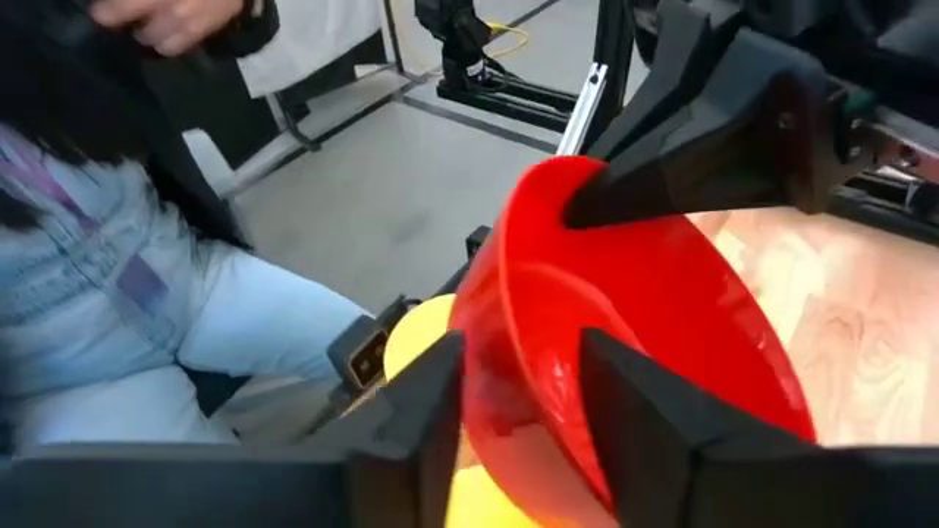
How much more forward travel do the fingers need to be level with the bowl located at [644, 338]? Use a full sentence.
The approach depth from the fingertips to the bowl located at [644, 338] is about 6.7 cm.
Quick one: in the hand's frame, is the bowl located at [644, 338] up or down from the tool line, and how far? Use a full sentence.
The TCP, moving up or down in gripper coordinates to center on the bowl located at [644, 338], needs to go 3.4 cm down.
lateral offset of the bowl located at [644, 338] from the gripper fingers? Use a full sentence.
Relative to the jaws, the side-to-side position of the bowl located at [644, 338] is 5.6 cm right.
